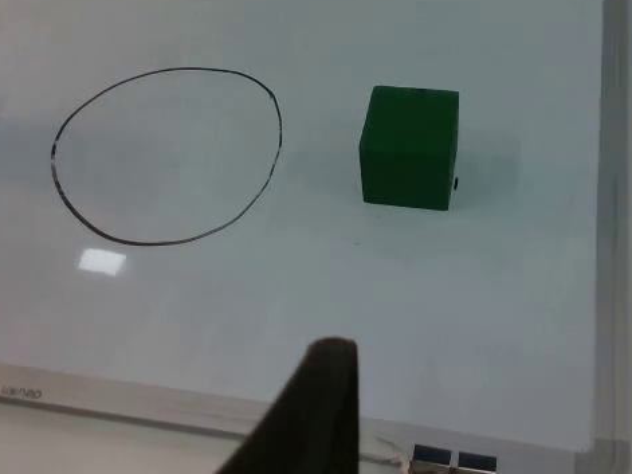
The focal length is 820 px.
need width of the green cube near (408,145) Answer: 5.0 centimeters.
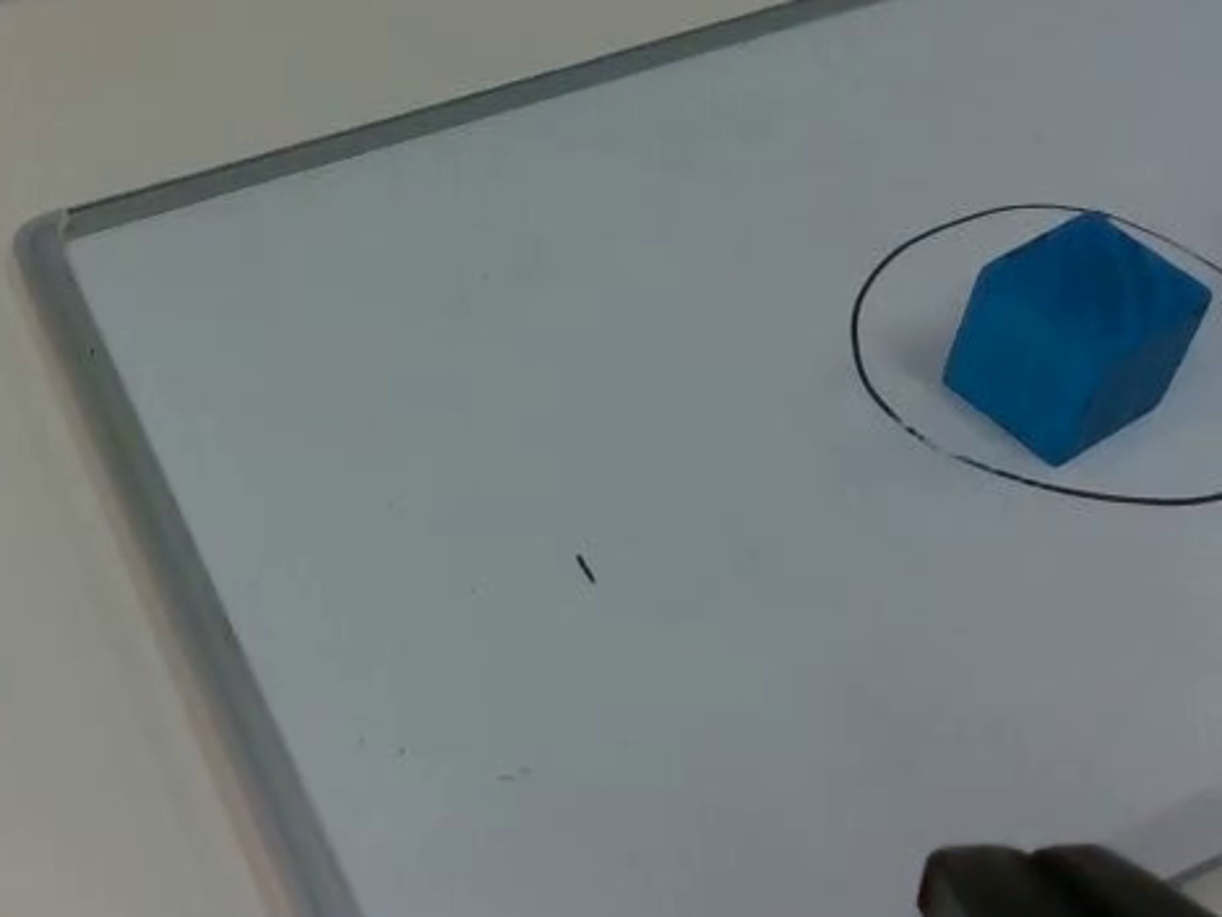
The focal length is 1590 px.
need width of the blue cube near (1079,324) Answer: 7.1 centimeters.
